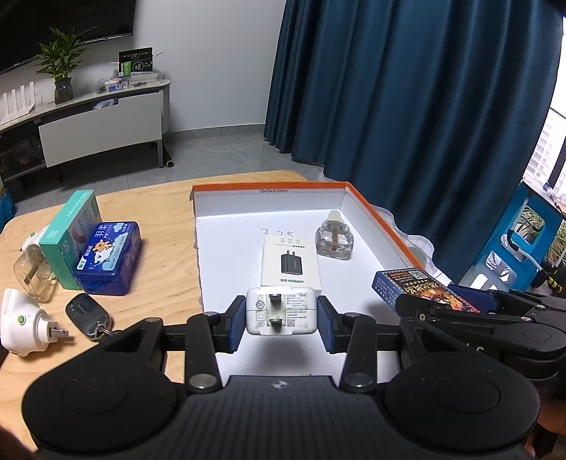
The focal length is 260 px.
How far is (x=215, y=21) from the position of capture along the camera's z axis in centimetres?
108.4

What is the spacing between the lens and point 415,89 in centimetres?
80.6

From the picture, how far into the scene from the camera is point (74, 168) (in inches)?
44.40

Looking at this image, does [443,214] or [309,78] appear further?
[309,78]

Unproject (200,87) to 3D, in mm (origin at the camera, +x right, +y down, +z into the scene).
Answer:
(-511, -964, 1365)

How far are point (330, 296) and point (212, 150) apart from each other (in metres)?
1.441

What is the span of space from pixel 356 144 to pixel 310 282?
109.8 centimetres

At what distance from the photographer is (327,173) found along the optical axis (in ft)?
4.420

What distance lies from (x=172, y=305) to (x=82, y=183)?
1.284 meters

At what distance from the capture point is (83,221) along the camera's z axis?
8.96 inches

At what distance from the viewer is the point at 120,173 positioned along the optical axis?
115.1 cm

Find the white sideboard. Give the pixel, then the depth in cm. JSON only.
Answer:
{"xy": [98, 131], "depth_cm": 86.9}

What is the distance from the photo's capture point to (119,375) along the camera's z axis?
54 millimetres

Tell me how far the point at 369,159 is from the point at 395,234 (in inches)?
35.06

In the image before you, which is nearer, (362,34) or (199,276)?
(199,276)

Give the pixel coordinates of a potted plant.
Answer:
[61, 78]

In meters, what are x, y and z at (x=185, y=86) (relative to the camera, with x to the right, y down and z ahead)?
(-0.597, -0.952, 1.314)

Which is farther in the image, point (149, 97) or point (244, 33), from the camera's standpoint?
point (244, 33)

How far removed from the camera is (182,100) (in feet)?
4.502
